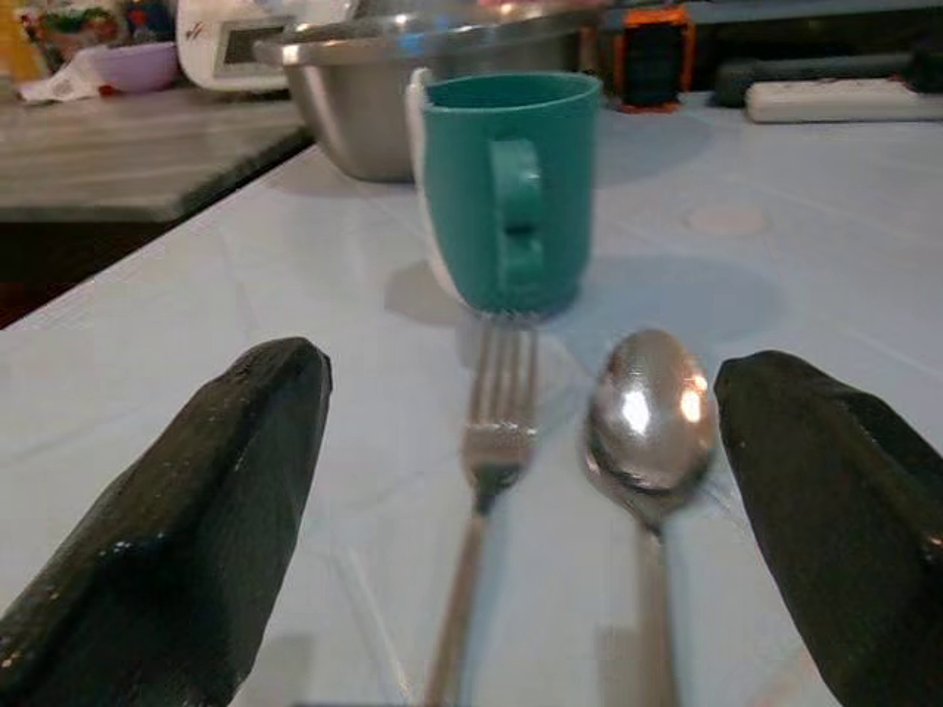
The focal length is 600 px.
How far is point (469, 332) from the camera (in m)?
0.273
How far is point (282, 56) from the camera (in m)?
0.430
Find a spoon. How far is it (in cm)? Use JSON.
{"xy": [650, 433], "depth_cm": 18.6}
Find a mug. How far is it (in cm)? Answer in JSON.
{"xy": [503, 143], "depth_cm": 21.7}
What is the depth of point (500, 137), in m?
0.218
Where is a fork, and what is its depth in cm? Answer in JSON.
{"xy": [498, 427], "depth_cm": 21.4}
